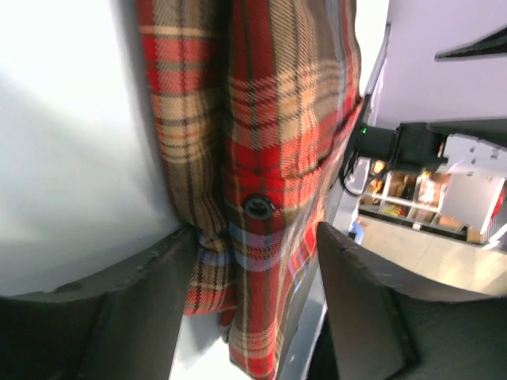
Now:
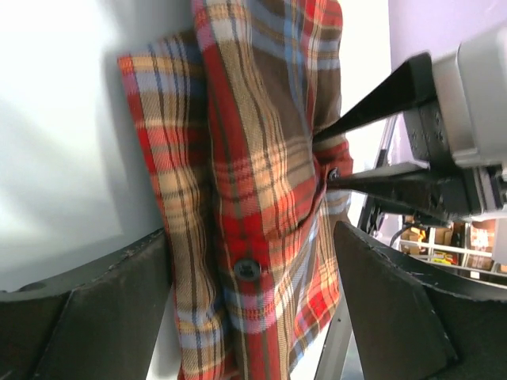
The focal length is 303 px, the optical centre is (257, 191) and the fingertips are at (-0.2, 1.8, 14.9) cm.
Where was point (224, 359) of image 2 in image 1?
[225, 289]
